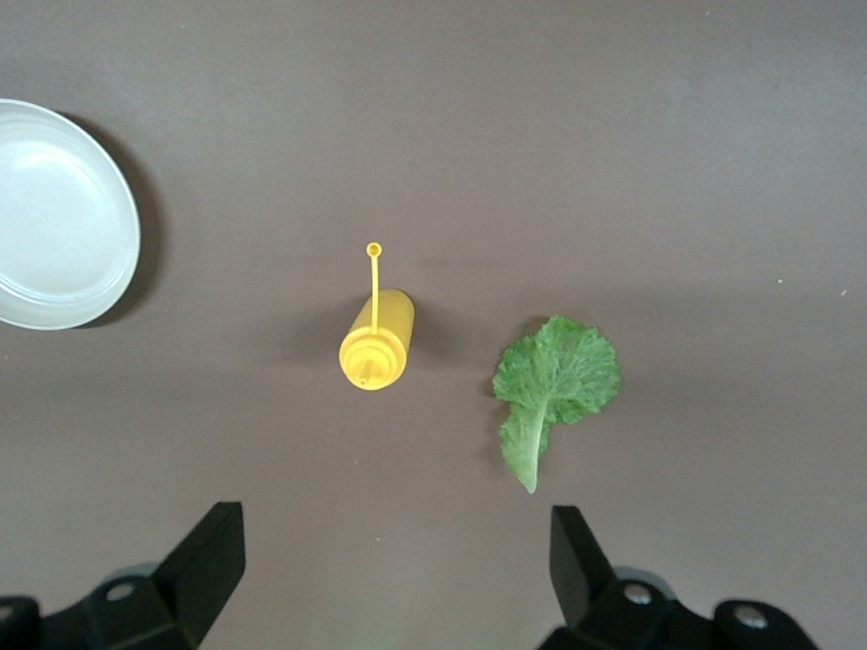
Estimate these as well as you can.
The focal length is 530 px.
Question: How deep is the lettuce leaf at (558, 375) relative to the fingertips, in the gripper's pointing direction in m?
Answer: 0.338 metres

Question: Estimate the left/right move needed to align the gripper with the lettuce leaf at (558, 375). Measure in m.
Answer: 0.131 metres right

